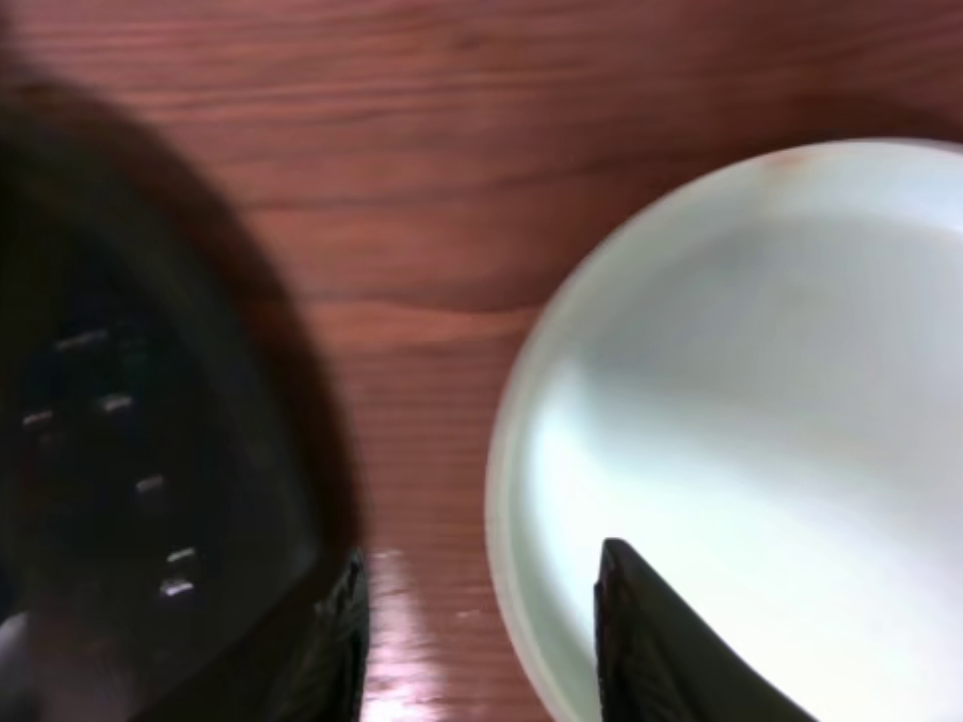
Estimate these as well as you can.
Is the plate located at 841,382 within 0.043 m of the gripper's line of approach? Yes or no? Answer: No.
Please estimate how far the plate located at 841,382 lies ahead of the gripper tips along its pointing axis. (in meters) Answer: 0.095 m.
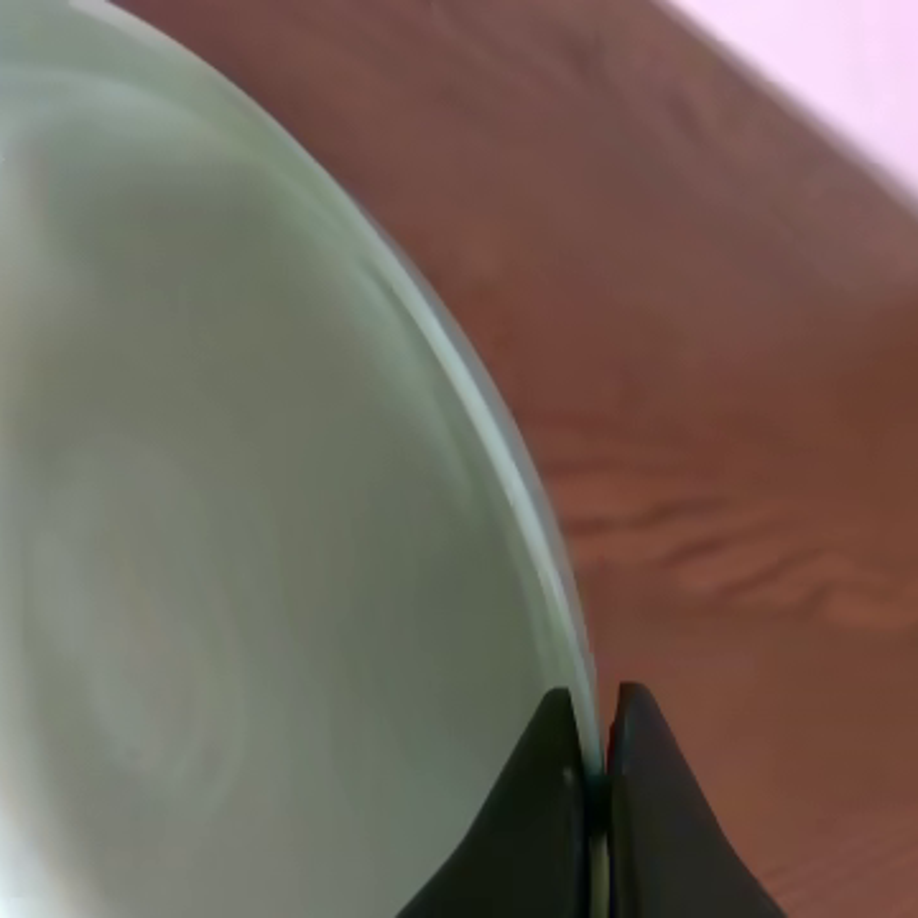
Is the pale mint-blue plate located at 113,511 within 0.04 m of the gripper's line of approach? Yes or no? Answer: No.
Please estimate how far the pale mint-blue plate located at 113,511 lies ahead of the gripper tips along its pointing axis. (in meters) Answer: 0.054 m.
